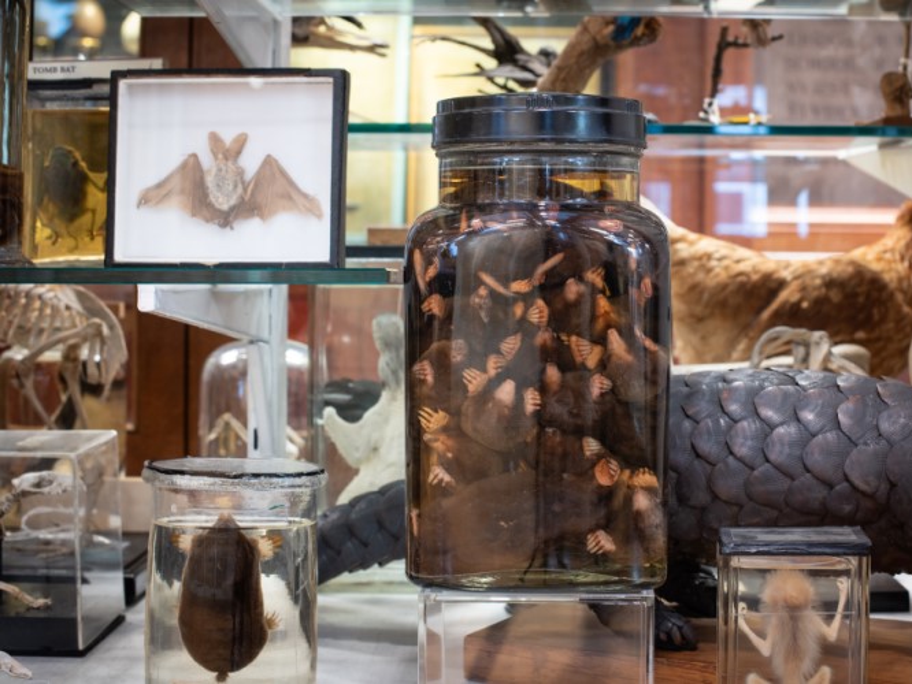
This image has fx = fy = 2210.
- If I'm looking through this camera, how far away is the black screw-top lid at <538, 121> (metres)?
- Approx. 1.496 m.
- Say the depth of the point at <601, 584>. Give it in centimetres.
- Approx. 149.1 cm.
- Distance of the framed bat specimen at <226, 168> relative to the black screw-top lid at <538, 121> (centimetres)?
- Approx. 29.2 cm.
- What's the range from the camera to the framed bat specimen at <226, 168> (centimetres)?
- Approx. 166.7 cm.
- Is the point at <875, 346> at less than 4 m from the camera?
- Yes.
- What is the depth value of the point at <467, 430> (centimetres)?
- Approx. 147.5 cm.
